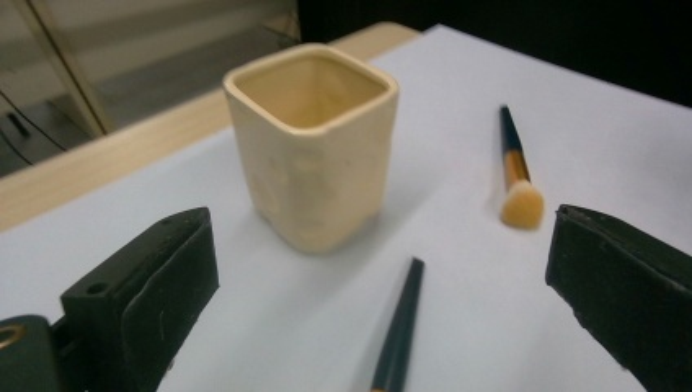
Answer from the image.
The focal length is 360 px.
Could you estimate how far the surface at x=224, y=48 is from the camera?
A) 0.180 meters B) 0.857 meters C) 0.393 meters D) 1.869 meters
D

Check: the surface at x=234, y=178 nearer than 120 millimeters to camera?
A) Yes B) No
B

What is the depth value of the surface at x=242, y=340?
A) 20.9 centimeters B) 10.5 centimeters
A

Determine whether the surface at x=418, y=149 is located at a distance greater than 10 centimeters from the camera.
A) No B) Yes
B

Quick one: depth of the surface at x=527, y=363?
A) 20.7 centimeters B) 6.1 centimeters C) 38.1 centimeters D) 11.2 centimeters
A

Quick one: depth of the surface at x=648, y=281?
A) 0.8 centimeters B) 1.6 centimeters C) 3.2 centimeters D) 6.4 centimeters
D

